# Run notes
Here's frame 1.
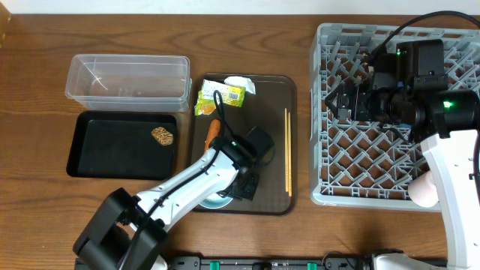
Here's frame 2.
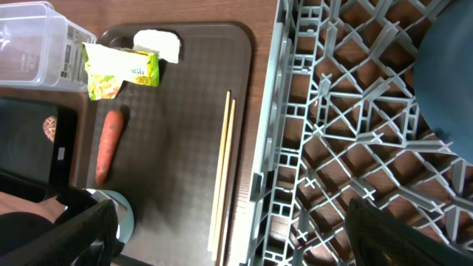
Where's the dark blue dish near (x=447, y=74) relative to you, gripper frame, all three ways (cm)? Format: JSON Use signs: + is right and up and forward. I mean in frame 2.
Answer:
{"right_cm": 18.7, "up_cm": 3.0, "forward_cm": 14.1}
